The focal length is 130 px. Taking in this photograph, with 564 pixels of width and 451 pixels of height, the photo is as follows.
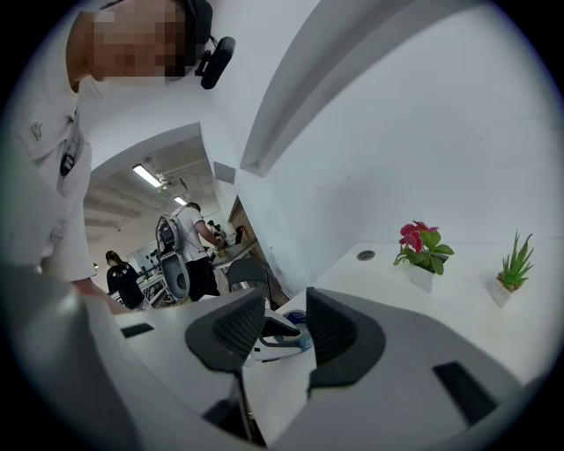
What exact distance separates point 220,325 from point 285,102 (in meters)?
0.73

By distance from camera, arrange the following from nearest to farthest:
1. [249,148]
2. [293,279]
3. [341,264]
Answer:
1. [341,264]
2. [249,148]
3. [293,279]

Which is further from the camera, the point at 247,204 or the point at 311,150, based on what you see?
the point at 247,204

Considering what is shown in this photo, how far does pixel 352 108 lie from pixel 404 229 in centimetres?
40.2

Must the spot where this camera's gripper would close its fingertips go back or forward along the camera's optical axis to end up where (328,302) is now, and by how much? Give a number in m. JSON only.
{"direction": "back", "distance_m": 0.026}

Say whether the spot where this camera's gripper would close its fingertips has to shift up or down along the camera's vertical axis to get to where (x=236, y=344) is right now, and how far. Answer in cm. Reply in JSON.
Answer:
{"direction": "down", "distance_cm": 2.7}

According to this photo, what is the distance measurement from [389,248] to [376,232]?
0.09m

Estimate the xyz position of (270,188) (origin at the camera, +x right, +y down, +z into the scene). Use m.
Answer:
(-0.104, -0.294, 1.069)

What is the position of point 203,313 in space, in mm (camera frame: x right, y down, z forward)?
(-47, 52, 63)

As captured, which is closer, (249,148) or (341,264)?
(341,264)

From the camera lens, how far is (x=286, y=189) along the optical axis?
34.80 inches

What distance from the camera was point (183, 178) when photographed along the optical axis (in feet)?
9.72

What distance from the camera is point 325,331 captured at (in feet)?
0.25

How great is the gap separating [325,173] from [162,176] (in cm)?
352.2

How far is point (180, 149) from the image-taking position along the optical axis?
79.81 inches

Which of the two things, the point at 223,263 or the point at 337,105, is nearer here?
the point at 337,105

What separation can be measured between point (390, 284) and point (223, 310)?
0.38 metres

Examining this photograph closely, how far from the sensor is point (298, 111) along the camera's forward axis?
0.49 metres

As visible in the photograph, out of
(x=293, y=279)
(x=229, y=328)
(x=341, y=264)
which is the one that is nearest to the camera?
(x=229, y=328)

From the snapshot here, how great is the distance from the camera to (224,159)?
3.259ft

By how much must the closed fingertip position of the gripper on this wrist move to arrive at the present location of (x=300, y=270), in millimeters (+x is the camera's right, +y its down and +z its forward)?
(170, 391, 1110)

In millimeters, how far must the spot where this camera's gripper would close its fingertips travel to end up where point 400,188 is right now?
462

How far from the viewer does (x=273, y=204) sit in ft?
3.69

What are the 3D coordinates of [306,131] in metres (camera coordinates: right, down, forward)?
(0.100, -0.412, 0.523)

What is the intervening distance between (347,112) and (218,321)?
1.872 ft

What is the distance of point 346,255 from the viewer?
50.9 centimetres

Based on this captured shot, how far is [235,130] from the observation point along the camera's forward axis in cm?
77.4
